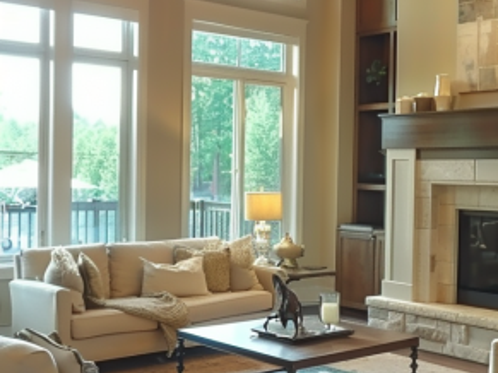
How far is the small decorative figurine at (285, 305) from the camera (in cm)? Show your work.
Endpoints: (276, 273), (267, 331)
Real span ≈ 33.7 cm
Apparent span = sqrt((276 - 267)^2 + (331 - 273)^2) = 59 px
Focal length ≈ 810 px
Distance from the camera = focal length * real span / apparent span = 810 * 33.7 / 59 = 462.7 cm
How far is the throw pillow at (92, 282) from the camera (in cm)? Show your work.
Endpoints: (82, 252), (94, 305)
Real span ≈ 38.2 cm
Apparent span = sqrt((94 - 82)^2 + (305 - 252)^2) = 54 px
Distance from the camera = focal length * real span / apparent span = 810 * 38.2 / 54 = 573.0 cm
